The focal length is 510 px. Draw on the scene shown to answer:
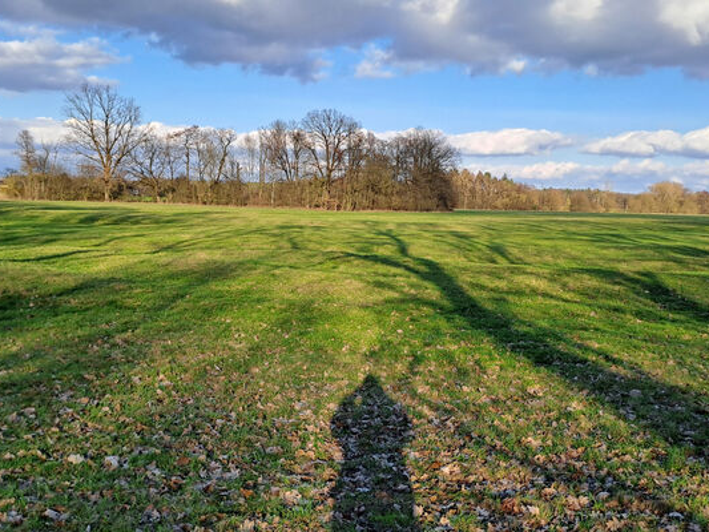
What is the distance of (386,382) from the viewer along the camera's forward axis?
11.2 meters

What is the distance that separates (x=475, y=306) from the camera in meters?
17.7

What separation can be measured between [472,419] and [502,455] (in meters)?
1.39

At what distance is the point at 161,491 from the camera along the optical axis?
21.9 ft

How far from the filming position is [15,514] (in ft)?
19.5

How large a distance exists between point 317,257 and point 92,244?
41.5ft

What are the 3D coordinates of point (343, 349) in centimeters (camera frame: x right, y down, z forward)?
(-27, 217, 1330)

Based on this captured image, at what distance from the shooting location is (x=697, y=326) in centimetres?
1576

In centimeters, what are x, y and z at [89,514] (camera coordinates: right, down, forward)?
(-314, 295, 607)

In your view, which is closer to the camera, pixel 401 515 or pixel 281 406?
pixel 401 515

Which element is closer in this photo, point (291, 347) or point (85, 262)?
point (291, 347)

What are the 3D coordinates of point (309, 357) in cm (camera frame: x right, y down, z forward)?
(-112, 226, 1261)

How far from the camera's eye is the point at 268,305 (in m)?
17.1

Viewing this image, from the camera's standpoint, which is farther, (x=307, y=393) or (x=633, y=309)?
(x=633, y=309)

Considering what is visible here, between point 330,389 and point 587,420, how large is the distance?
4.95 meters

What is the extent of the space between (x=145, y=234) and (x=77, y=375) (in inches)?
971

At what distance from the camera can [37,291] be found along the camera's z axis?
16992 mm

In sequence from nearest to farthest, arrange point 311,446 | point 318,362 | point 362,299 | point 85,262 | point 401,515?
point 401,515
point 311,446
point 318,362
point 362,299
point 85,262

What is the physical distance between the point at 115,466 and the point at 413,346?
26.4 feet

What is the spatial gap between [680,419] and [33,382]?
476 inches

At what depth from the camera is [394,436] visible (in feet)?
28.3

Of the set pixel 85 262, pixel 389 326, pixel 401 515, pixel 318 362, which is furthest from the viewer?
pixel 85 262

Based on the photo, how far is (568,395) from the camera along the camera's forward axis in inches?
407
